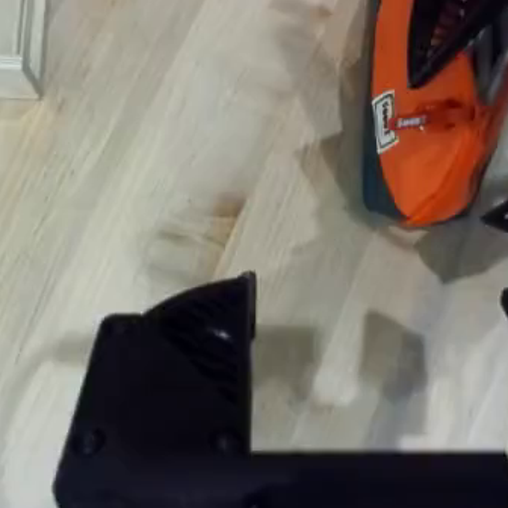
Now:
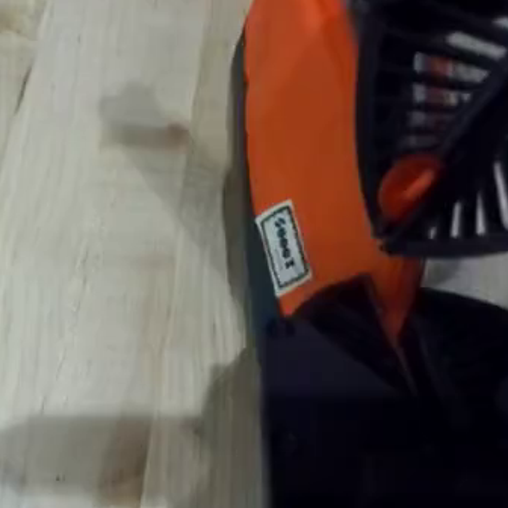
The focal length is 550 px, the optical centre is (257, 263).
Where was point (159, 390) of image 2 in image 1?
[261, 173]
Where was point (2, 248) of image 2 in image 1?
[190, 57]
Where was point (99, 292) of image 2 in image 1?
[241, 103]
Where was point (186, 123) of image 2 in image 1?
[331, 9]
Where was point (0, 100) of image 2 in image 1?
out of view
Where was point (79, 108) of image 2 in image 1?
out of view
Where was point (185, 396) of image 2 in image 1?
[275, 182]
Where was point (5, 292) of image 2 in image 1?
[186, 85]
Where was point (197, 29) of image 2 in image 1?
out of view
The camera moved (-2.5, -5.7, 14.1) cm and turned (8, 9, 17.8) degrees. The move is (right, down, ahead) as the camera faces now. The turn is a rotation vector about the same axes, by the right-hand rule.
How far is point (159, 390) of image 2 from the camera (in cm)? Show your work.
Match in image 1: (261, 173)
Lens distortion: small
Corrected for the turn = (261, 173) rotated by (-8, -9, -17.8) degrees = (160, 265)
Disparity in y = 265 − 390 = -125 px
Pixels from centre = 265 − 263 = 2 px
Depth = (focal length × move down − pixels from centre × move ahead) ÷ disparity = (550 × (-5.7) − 2 × 14.1) ÷ (-125) = (-3135 − 28.2) ÷ (-125) = -3163.2 ÷ (-125) = 25.3 cm
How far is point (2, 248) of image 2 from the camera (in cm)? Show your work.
Match in image 1: (190, 57)
Lens distortion: small
Corrected for the turn = (190, 57) rotated by (-8, -9, -17.8) degrees = (56, 177)
Disparity in y = 177 − 248 = -71 px
Pixels from centre = 177 − 263 = -86 px
Depth = (focal length × move down − pixels from centre × move ahead) ÷ disparity = (550 × (-5.7) − (-86) × 14.1) ÷ (-71) = (-3135 − (-1212.6)) ÷ (-71) = -1922.4 ÷ (-71) = 27.1 cm
